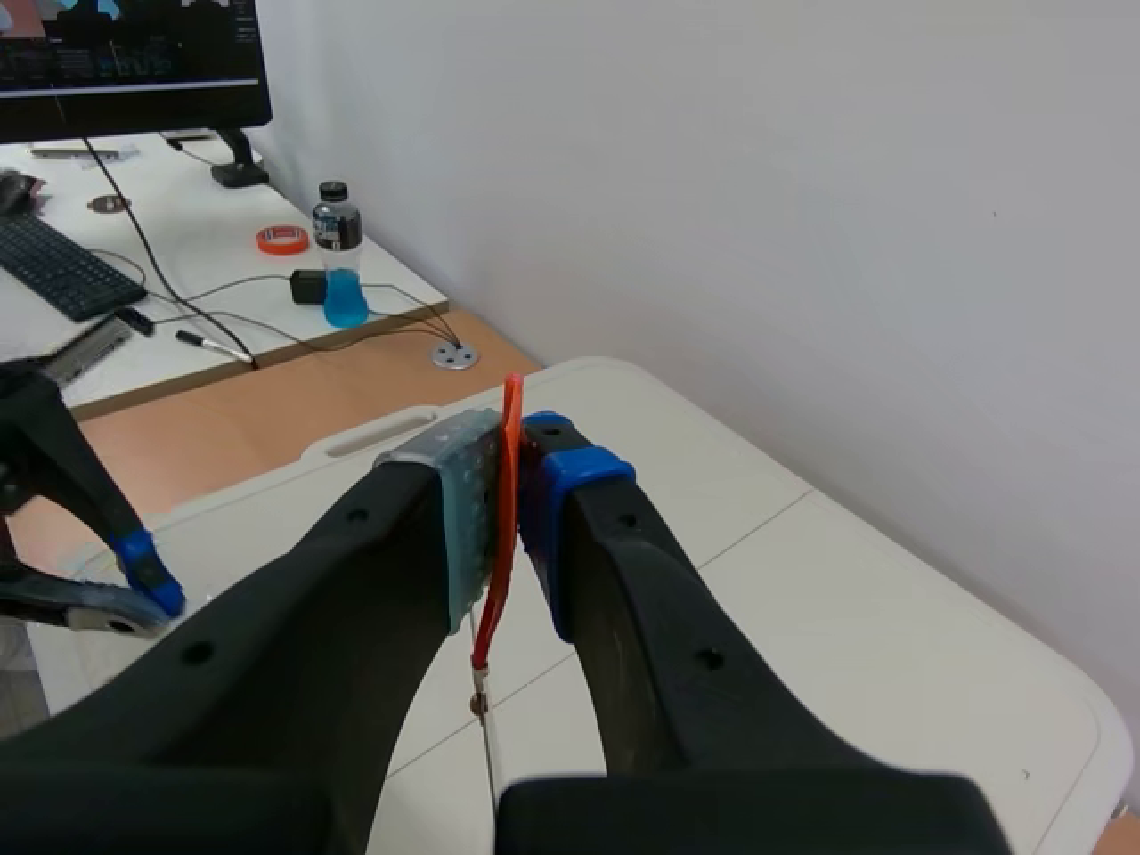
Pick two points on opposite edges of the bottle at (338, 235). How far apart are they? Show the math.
Real span ~ 22.4 cm
Endpoints: (333, 181), (347, 327)
Span in pixels = sqrt((347 - 333)**2 + (327 - 181)**2) = 147 px
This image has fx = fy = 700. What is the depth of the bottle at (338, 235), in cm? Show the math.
Depth = focal length * real span / span in pixels = 700 * 22.4 / 147 = 106.7 cm
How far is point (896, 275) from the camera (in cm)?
62.7
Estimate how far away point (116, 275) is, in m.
1.127
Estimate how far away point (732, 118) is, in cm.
69.1
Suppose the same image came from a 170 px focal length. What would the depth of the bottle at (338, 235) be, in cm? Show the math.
Depth = focal length * real span / span in pixels = 170 * 22.4 / 147 = 25.9 cm
